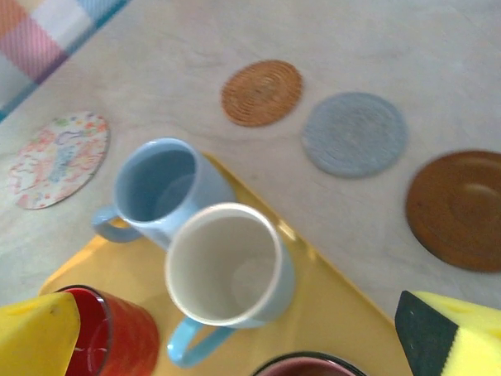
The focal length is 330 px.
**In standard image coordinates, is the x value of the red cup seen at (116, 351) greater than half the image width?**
no

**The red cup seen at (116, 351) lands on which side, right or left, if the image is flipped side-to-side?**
right

